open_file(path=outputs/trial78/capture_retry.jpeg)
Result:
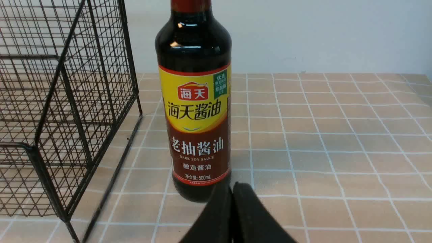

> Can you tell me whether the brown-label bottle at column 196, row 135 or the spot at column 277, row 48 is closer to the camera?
The brown-label bottle at column 196, row 135.
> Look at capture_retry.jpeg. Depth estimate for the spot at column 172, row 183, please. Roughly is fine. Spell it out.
Fourteen inches.
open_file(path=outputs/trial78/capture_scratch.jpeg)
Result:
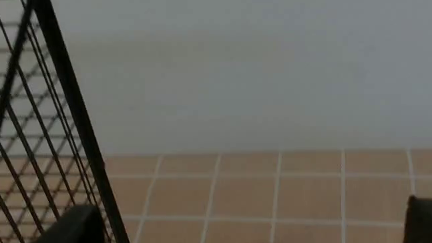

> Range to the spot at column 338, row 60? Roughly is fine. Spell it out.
Eighteen inches.
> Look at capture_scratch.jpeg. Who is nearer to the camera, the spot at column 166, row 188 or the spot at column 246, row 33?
The spot at column 246, row 33.
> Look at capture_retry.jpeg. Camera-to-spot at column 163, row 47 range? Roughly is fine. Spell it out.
Ten inches.
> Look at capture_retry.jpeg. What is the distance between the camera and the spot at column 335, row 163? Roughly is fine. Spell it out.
Fifteen inches.
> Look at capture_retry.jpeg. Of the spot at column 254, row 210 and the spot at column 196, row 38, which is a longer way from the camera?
The spot at column 196, row 38.
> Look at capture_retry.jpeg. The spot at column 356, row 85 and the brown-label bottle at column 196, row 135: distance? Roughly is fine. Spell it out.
Sixteen inches.
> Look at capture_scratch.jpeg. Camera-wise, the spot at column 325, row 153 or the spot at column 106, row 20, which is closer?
The spot at column 106, row 20.
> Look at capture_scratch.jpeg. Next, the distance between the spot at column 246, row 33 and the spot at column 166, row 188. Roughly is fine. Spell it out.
Six inches.
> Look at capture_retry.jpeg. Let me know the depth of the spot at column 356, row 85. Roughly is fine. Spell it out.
Twenty-two inches.
